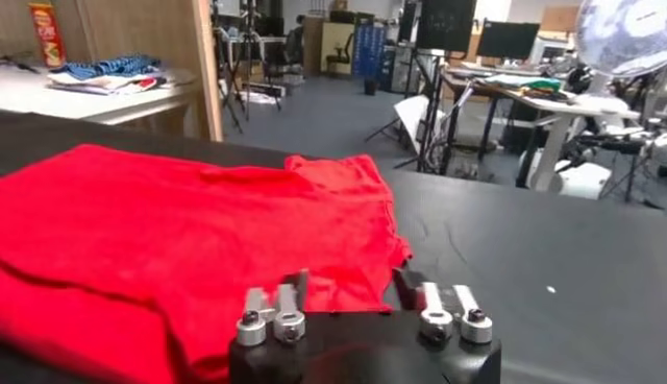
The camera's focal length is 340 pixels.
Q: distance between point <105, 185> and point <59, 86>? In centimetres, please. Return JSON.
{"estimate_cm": 73.8}
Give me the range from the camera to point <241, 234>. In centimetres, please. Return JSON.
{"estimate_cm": 36.4}
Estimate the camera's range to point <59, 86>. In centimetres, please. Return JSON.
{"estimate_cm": 93.5}
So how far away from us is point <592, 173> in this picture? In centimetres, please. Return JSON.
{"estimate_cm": 235.5}
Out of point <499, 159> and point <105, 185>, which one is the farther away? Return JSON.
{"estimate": "point <499, 159>"}
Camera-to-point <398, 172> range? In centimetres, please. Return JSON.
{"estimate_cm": 55.3}
